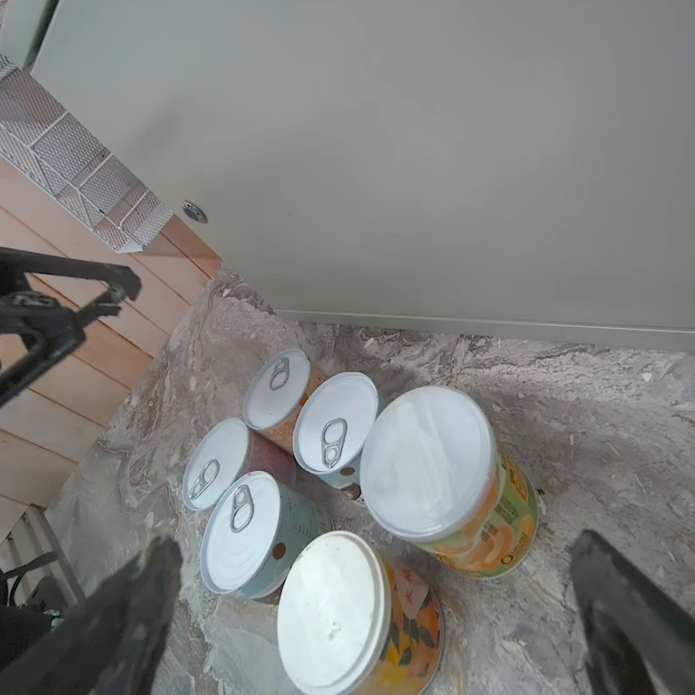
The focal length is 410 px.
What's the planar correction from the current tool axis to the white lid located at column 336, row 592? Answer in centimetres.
1.5 cm to the left / 11.7 cm down
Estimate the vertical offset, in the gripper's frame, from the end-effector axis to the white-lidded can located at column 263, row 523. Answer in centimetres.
15.0 cm down
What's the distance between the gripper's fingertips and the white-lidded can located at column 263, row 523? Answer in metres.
0.209 m
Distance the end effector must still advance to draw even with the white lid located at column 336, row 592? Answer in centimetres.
6.4 cm
